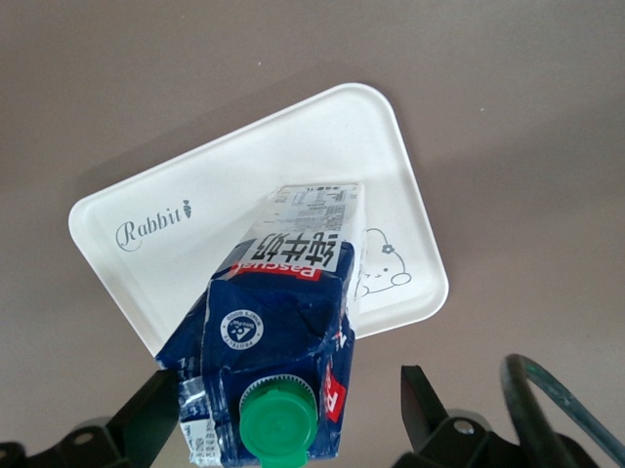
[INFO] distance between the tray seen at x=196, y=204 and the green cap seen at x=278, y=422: 24.6 centimeters.
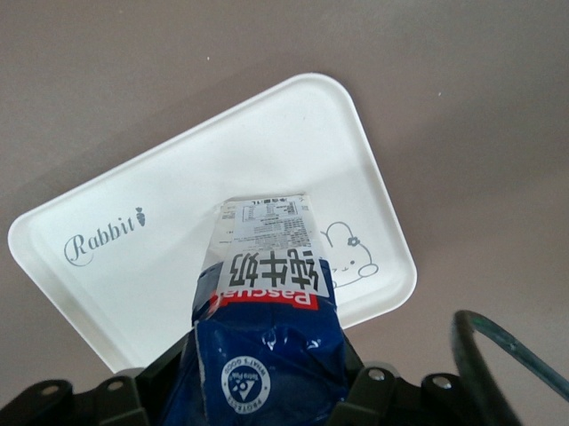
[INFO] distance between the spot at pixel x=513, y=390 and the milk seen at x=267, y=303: 38.8 centimeters.
